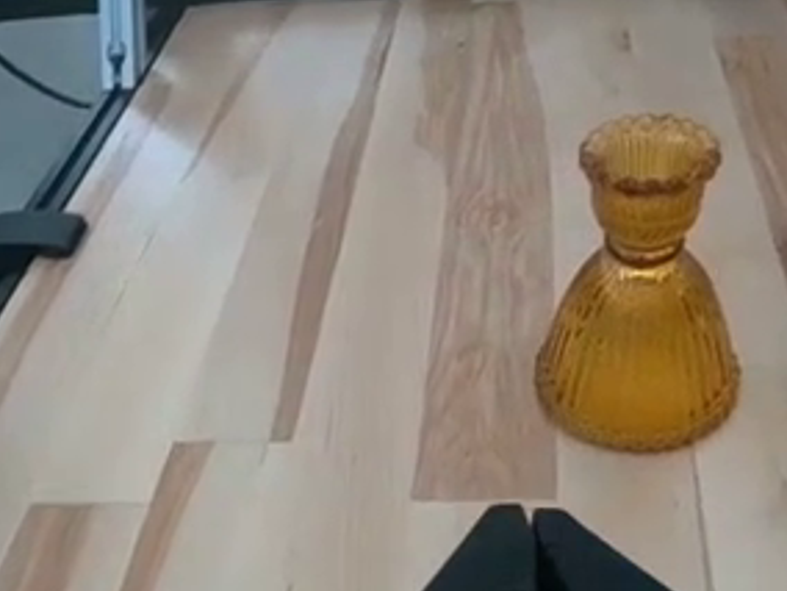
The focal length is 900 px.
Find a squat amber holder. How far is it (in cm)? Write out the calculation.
Position in the image: (635, 328)
Opposite edges: (637, 115), (637, 450)
Size in the image = 450 − 115 = 335 px
Actual size ≈ 10.2 cm
Distance from the camera = focal length × actual size / size in the image = 900 × 10.2 / 335 = 27.4 cm
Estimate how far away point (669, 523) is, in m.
0.269
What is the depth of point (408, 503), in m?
0.284
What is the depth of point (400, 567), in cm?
26.7
